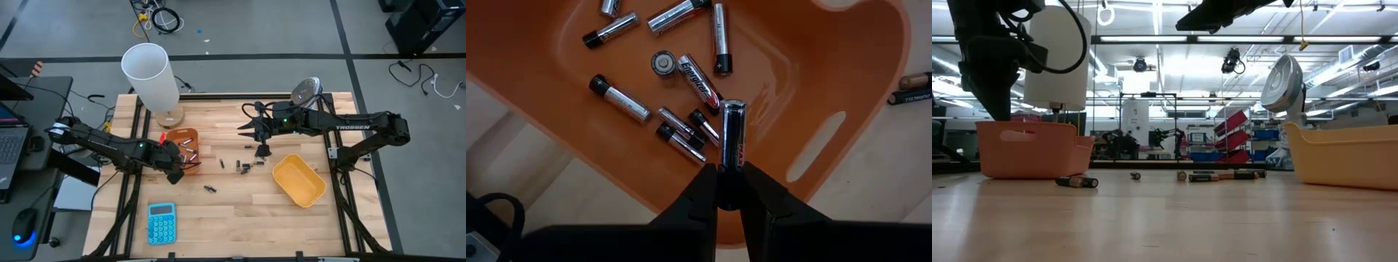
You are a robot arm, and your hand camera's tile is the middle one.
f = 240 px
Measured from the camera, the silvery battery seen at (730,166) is 0.088 m away.
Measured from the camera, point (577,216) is 0.192 m away.
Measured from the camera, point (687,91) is 0.181 m away.
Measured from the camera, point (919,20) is 0.181 m away.
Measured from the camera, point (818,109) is 0.143 m away.
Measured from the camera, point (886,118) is 0.187 m away.
